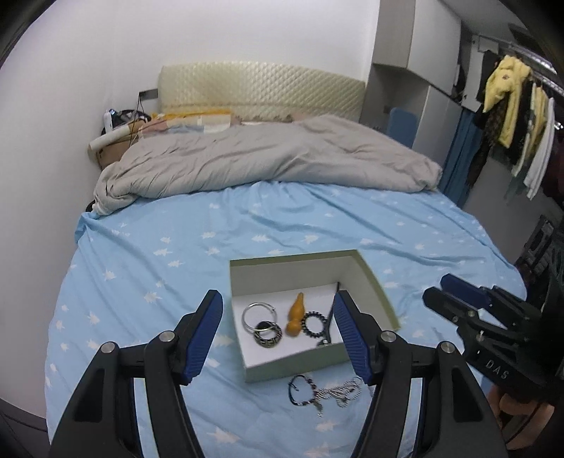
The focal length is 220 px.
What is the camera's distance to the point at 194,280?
0.43m

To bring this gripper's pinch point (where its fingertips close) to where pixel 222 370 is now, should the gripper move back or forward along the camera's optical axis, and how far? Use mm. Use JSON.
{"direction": "forward", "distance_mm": 170}

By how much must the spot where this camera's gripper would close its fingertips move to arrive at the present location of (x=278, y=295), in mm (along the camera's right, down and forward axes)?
(2, 84, 297)

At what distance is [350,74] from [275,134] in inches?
49.46

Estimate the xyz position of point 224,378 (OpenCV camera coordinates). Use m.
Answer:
(-0.085, 0.229, 0.291)

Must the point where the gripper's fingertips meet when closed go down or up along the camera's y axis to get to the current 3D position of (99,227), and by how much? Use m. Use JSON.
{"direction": "up", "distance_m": 0.063}

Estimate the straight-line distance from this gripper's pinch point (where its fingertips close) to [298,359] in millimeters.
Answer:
171

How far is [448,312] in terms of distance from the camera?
0.12 meters

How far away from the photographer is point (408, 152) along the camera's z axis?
3.346 ft

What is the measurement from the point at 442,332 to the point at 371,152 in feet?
3.14

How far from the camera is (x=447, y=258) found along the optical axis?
1.831 ft

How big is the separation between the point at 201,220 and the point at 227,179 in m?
0.19

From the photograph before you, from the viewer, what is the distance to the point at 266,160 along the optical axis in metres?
0.74

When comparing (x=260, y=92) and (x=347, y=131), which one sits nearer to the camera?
(x=347, y=131)

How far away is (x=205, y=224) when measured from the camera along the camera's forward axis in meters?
0.57

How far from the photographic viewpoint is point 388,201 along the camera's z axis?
2.590 feet

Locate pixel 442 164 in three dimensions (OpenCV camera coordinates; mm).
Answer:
(1902, -829, 1860)

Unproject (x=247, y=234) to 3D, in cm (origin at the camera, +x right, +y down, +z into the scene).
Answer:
(-7.5, -0.5, 55.5)

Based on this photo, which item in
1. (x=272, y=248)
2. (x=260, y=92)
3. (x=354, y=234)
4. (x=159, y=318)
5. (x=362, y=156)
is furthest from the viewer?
(x=260, y=92)

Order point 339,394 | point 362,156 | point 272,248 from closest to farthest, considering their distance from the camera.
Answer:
point 339,394, point 272,248, point 362,156

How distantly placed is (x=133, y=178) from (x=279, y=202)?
1.617 ft

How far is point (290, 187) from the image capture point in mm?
759

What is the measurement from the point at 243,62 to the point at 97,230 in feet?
5.11

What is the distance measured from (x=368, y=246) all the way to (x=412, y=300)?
195 mm

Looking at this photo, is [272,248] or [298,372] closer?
[298,372]

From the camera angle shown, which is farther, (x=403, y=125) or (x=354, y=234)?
(x=403, y=125)

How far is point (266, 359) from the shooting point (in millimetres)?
328
